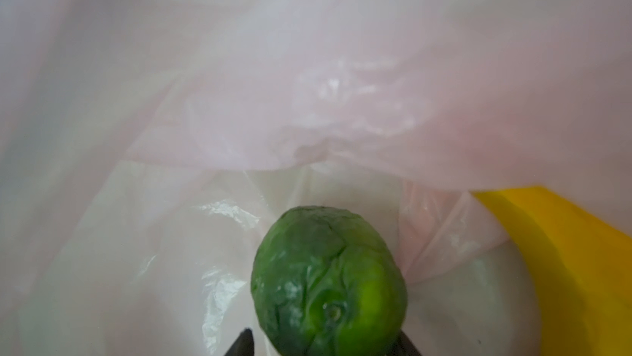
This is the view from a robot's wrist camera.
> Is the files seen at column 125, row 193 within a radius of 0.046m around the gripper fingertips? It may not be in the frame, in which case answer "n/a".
n/a
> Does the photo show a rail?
No
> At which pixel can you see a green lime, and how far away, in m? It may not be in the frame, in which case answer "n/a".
column 328, row 297, 0.074m
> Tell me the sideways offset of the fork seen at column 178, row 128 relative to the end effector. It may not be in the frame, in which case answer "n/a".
n/a
